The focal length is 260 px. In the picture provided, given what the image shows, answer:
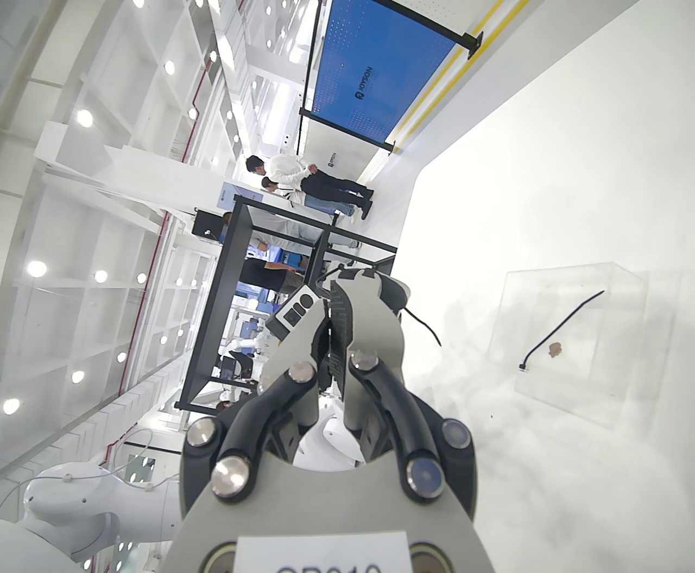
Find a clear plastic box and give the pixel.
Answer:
[609,381]

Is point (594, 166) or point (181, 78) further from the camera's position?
point (181, 78)

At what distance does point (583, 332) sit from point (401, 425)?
0.768 ft

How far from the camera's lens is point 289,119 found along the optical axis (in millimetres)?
4885

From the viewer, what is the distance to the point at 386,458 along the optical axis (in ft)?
0.199

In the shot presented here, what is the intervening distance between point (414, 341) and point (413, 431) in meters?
0.411

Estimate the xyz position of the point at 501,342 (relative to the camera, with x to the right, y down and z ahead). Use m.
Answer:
(0.174, 0.083, 0.283)

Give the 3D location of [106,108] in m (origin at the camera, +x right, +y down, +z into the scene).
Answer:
(-2.743, -1.830, 2.791)

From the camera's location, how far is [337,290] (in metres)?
0.110

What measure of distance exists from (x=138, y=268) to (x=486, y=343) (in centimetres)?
505.6

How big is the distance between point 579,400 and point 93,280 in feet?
15.110

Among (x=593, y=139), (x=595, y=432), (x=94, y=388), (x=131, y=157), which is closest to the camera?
(x=595, y=432)

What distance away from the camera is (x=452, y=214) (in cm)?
45.2

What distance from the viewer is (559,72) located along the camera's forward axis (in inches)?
11.89

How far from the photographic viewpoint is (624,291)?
0.185 meters

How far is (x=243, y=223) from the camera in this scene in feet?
3.073

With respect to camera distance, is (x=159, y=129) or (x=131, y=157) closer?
(x=131, y=157)

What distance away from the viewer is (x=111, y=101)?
9.270 feet
